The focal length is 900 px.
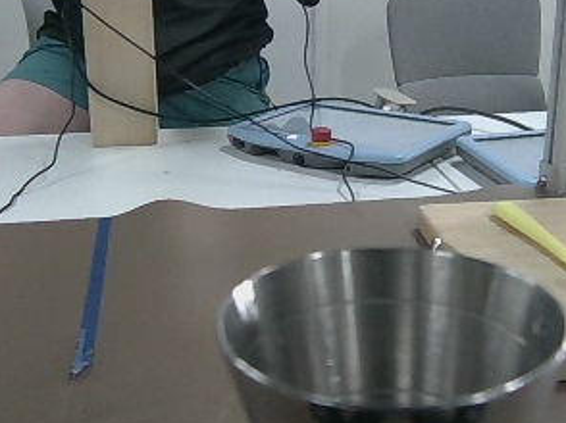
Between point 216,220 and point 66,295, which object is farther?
point 216,220

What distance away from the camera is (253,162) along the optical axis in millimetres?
1229

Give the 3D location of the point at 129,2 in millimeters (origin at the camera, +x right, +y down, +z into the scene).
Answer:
(-215, -294, 1254)

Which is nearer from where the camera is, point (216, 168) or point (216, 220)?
point (216, 220)

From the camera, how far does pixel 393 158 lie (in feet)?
3.706

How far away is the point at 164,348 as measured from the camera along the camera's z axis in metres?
0.519

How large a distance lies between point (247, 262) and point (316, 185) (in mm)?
499

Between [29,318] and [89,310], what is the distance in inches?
1.40

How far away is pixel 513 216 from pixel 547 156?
0.406 feet

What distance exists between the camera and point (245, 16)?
5.334 feet

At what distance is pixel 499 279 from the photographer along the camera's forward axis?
0.228 meters

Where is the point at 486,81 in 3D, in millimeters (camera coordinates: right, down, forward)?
(542, -346, 2352)

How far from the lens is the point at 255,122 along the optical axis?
1.304 meters

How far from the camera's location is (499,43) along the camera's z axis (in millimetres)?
2355

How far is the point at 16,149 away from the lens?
130.0 cm

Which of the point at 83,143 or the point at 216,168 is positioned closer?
the point at 216,168

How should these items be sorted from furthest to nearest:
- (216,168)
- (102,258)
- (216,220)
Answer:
(216,168) → (216,220) → (102,258)

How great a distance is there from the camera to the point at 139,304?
22.59 inches

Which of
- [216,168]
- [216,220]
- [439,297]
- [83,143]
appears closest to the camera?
[439,297]

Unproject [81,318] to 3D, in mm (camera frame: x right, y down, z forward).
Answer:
(-123, 65, 558)

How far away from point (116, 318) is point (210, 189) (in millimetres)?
574

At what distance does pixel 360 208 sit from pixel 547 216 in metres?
0.153

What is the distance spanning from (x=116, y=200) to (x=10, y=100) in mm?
504
